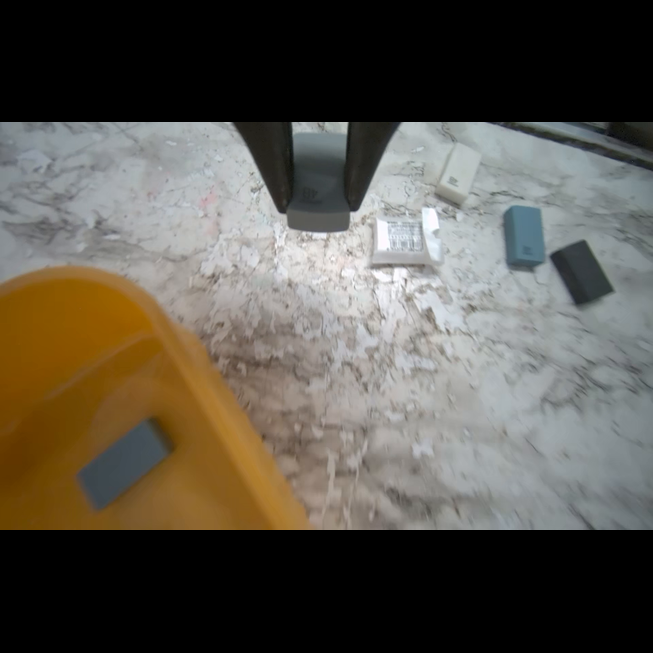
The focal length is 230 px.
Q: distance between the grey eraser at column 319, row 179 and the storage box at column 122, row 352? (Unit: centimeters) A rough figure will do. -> 16 cm
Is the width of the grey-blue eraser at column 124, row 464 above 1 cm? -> yes
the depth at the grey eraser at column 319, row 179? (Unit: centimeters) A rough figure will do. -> 9 cm
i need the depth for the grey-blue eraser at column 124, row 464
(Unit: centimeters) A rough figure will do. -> 13 cm
